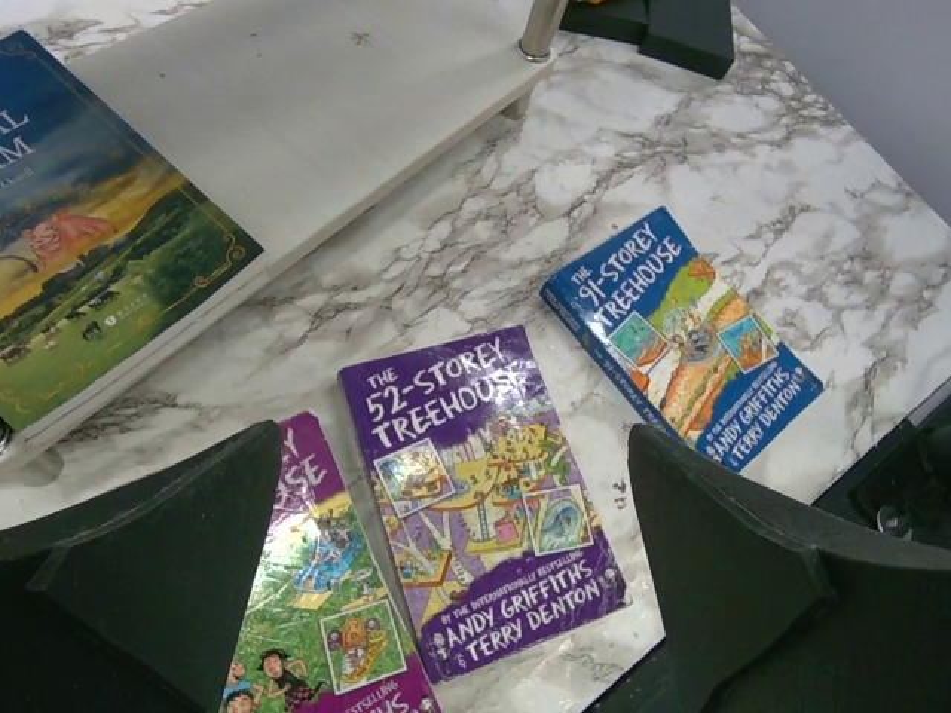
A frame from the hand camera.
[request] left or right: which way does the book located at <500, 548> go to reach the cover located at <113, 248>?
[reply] left
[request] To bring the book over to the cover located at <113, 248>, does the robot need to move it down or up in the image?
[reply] up
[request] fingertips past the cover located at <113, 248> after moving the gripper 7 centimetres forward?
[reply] no
